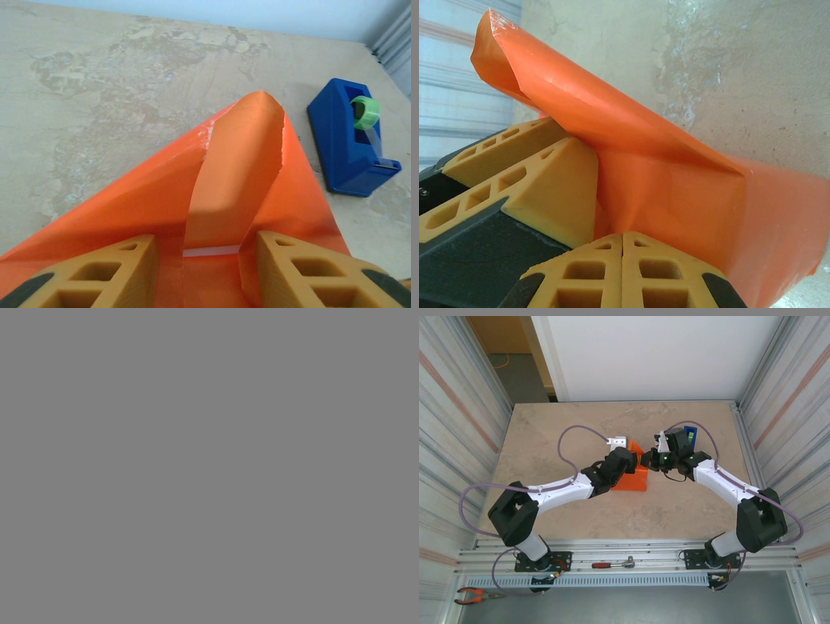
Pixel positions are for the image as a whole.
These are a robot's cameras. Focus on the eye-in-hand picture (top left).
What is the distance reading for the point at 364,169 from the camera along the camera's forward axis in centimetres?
28.1

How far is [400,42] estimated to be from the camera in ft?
1.92

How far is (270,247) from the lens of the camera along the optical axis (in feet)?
0.25

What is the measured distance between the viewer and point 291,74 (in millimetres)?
447

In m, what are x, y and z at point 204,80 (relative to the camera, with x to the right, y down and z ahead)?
(0.002, -0.108, 0.382)

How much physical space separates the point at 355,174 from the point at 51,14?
1.585ft

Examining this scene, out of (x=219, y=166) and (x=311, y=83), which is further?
(x=311, y=83)

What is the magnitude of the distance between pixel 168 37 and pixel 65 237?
405mm

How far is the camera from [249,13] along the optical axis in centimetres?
52.9

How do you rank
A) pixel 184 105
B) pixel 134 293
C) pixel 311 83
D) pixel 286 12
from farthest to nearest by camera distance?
pixel 286 12, pixel 311 83, pixel 184 105, pixel 134 293

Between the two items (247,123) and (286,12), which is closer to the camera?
(247,123)

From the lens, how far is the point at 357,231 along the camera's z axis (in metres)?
0.30

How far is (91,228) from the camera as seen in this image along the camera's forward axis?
8.2 cm

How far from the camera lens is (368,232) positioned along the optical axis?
304 mm

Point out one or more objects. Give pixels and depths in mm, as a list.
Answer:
- bench [96, 96]: 317 mm
- paper [238, 147]: 81 mm
- blue tape dispenser [350, 144]: 305 mm
- green roll [364, 109]: 315 mm

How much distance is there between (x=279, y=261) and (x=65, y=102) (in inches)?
12.30

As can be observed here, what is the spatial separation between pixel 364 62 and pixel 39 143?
62.3 centimetres

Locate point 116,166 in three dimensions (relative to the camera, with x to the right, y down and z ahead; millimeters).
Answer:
(-94, 15, 273)
